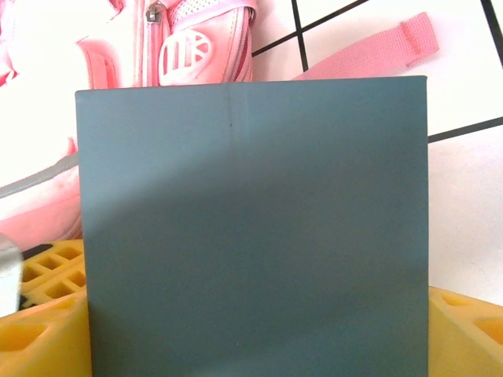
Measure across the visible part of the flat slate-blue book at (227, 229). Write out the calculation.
Actual span ≈ 8.2 cm
Opposite edges: (84, 232), (428, 226)
Apparent span = sqrt((428 - 84)^2 + (232 - 226)^2) = 344 px
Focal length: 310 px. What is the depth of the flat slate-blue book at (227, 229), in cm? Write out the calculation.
Distance = focal length * actual span / apparent span = 310 * 8.2 / 344 = 7.4 cm
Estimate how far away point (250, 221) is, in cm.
7.2
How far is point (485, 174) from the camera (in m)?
0.150
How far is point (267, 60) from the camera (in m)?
0.228
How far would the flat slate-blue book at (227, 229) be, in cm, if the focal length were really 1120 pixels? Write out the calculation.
Distance = focal length * actual span / apparent span = 1120 * 8.2 / 344 = 26.7 cm
